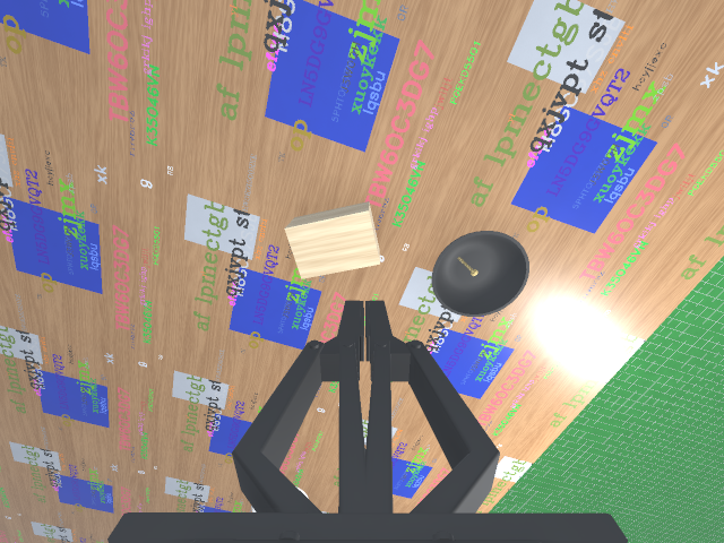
direct distance point x=656, y=490–the block at x=334, y=240	261.3 cm
the block at x=334, y=240 depth value	26.5 cm
estimated depth of the bolt at x=472, y=270	30.4 cm
depth at point x=656, y=490	173.5 cm
measured depth of point x=402, y=31	23.1 cm
sensor-to-point x=177, y=190 distance	28.9 cm
